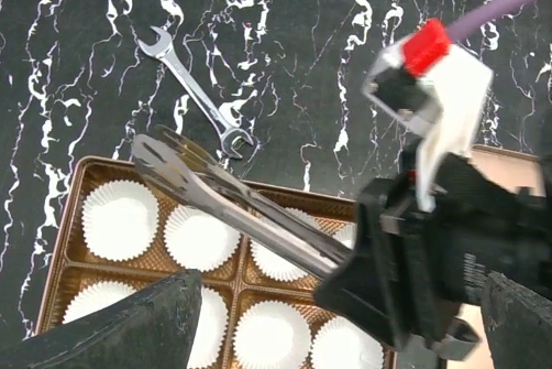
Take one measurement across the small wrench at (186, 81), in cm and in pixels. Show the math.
True size ≈ 14.3 cm
Edges: (156, 43), (239, 146)
Size in pixels = √((239 - 156)² + (146 - 43)²) = 132 px
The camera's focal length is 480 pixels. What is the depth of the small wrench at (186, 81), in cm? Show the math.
Depth = focal length · true size / size in pixels = 480 · 14.3 / 132 = 52.0 cm
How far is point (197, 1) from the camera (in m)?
0.534
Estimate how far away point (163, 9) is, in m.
0.524
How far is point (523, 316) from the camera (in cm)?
11.5
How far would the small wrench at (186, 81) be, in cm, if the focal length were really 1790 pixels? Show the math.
Depth = focal length · true size / size in pixels = 1790 · 14.3 / 132 = 193.9 cm
